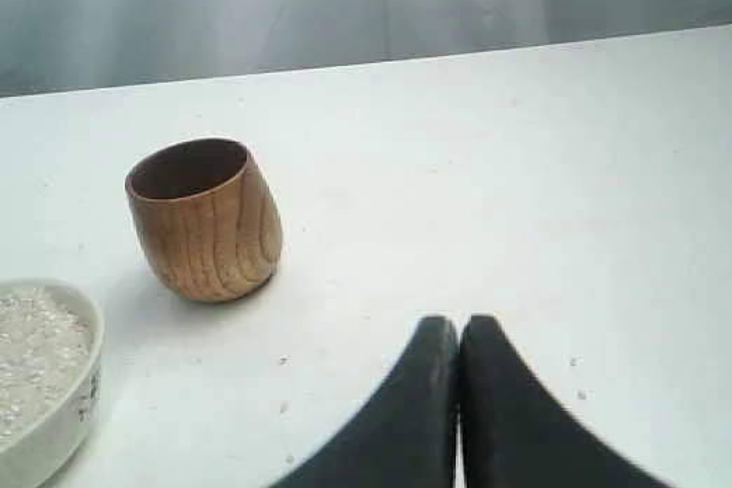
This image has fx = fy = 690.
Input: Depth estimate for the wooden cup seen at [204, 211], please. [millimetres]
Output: Maybe 360 millimetres.
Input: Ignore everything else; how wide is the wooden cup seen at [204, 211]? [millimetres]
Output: About 73 millimetres, judging by the image.
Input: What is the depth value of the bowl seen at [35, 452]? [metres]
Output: Around 0.285 metres.
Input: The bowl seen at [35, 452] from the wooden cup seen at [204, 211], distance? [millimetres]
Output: Close to 131 millimetres.
